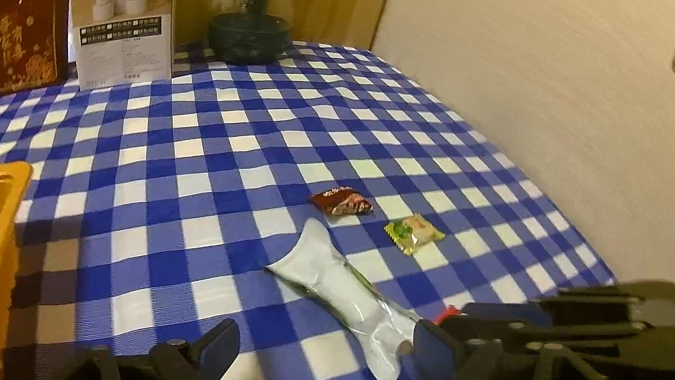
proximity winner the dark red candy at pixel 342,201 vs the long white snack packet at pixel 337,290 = long white snack packet
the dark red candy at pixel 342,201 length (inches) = 2
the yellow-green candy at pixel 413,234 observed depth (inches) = 11
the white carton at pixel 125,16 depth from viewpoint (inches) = 12
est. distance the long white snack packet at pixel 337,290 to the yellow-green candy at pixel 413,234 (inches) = 3
